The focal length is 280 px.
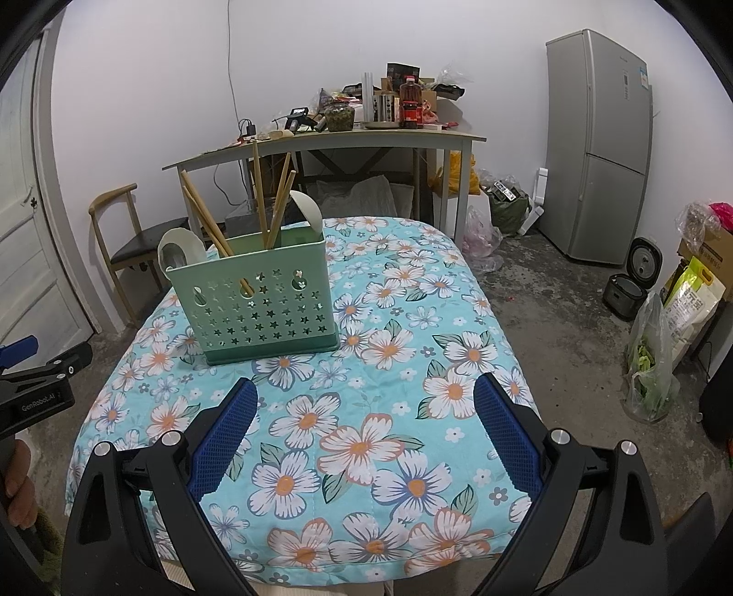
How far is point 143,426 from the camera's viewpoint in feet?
0.781

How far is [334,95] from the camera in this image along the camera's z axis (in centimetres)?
141.9

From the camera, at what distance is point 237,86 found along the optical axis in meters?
1.676

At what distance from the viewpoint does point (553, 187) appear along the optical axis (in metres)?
1.603

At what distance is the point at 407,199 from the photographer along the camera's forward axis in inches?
55.58

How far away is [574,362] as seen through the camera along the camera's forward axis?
88.7cm

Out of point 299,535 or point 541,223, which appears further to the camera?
point 541,223

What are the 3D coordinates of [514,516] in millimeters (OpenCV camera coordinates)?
(132, 187, 167)

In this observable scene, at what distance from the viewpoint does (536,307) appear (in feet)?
3.865

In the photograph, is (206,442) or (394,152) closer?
(206,442)

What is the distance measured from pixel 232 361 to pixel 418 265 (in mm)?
340

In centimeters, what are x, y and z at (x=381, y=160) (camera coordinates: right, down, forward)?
(12.1, -93.2, 167.6)

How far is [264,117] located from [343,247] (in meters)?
2.043

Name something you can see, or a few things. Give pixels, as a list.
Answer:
- fridge (596, 147)

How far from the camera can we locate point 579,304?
3.844 ft

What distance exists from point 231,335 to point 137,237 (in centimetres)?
135.6

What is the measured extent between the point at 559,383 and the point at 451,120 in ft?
6.108

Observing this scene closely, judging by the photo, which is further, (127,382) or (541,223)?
(541,223)
